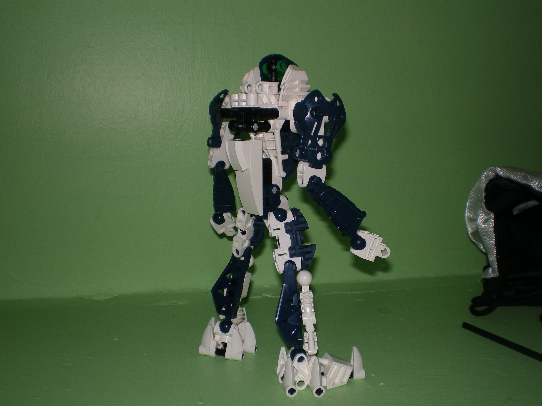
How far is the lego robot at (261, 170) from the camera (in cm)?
40.8
